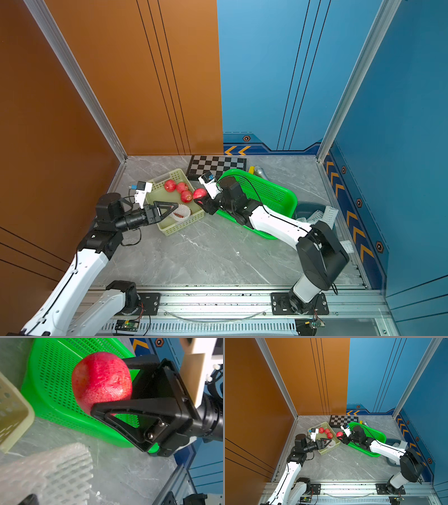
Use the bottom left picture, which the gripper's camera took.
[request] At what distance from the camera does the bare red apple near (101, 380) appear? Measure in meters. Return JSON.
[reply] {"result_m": 0.171}
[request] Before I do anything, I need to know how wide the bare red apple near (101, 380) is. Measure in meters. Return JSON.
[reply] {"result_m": 0.057}
